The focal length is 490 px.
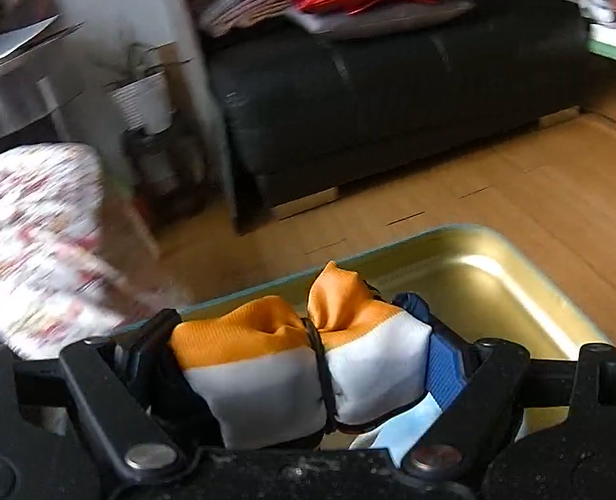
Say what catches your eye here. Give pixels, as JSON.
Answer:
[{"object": "black band", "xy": [324, 375]}]

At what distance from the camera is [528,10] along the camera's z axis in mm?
997

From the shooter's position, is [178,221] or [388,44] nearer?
[388,44]

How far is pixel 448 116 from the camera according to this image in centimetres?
104.9

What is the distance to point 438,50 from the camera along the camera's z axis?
95.4cm

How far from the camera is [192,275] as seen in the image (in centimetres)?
102.0

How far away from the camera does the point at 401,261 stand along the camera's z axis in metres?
0.325

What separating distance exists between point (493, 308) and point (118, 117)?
1089mm

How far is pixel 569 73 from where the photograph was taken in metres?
1.083

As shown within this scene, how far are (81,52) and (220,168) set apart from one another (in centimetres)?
45.6

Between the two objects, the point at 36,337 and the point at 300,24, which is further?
the point at 300,24

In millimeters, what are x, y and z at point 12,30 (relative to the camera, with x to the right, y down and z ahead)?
(-739, -528, 959)

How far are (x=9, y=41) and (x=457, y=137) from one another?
1.051 metres

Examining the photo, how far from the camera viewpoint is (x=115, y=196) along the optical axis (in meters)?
0.650

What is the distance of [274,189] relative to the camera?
1060 millimetres

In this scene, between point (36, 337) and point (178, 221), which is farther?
point (178, 221)

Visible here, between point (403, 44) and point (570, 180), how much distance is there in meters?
0.482

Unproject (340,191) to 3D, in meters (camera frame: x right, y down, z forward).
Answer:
(0.078, -0.137, 1.152)
